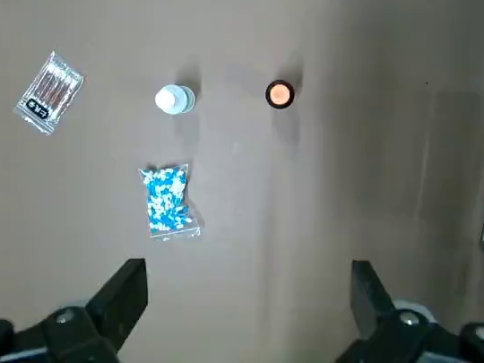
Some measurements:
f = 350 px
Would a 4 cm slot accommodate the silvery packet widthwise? Nope.
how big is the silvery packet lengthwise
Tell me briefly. Around 12.8 cm, longest side.
